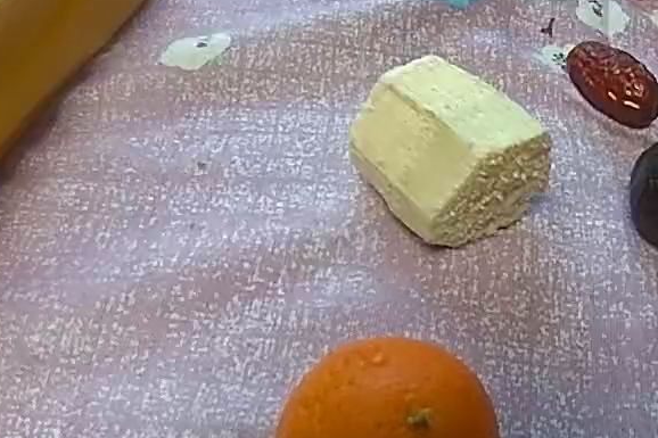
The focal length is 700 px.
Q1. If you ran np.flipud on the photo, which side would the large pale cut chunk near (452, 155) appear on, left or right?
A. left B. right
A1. B

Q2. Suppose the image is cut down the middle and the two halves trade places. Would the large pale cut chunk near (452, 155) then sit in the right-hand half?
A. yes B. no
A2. B

